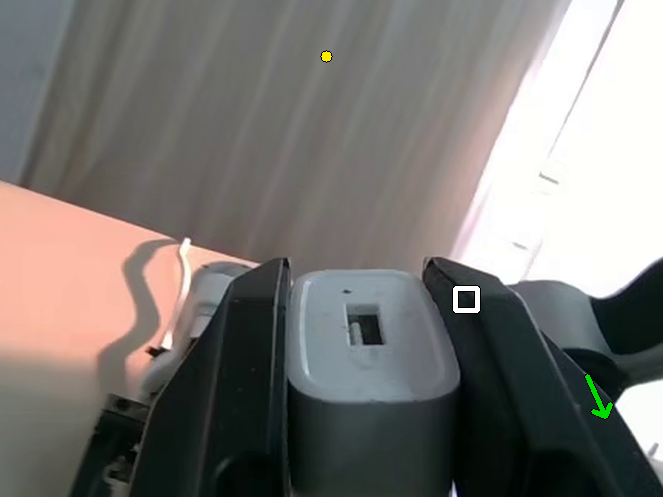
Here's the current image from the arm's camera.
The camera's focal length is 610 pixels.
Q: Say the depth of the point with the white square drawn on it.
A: roughly 7.9 centimetres
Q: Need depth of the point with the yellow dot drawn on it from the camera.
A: roughly 133.3 centimetres
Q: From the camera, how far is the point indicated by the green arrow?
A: roughly 6.4 centimetres
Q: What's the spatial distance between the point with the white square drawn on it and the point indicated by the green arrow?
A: roughly 2.1 centimetres
